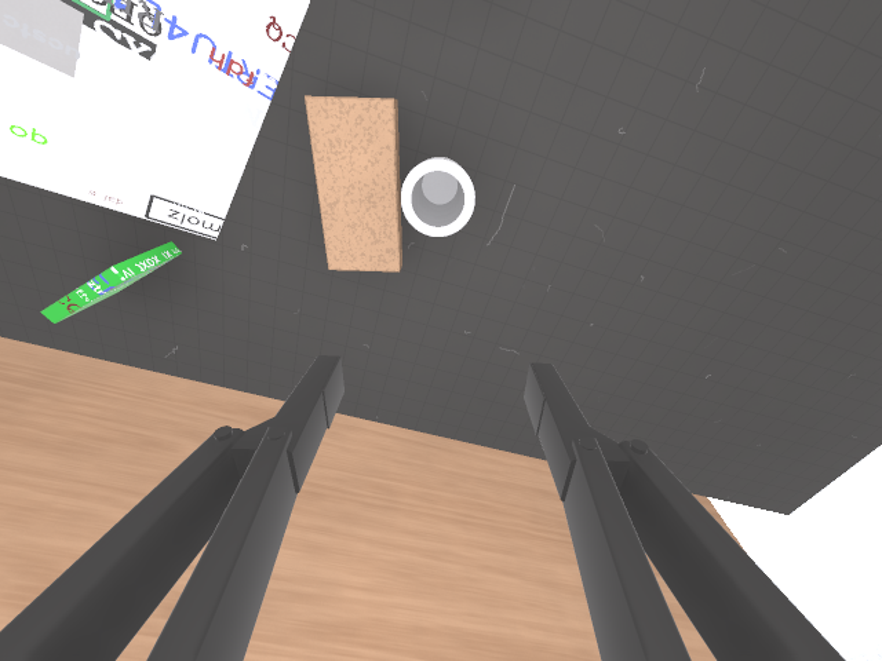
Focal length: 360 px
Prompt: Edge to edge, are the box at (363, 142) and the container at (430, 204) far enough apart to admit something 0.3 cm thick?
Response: yes

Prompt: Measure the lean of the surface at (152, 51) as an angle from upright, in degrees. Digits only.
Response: 57

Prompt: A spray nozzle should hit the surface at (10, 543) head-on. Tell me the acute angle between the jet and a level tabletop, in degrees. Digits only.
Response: 0

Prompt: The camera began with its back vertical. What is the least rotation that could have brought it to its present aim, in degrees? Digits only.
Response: 60

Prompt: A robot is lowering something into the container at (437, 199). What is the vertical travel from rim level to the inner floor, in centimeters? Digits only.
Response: 4.0

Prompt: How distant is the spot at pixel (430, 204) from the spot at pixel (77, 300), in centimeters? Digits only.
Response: 18.1

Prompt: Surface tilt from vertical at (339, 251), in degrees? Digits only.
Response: 90

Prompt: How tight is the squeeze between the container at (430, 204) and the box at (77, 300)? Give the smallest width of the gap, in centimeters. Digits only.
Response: 13.9

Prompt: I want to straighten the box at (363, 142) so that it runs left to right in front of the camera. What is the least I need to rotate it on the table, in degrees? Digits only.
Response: 89

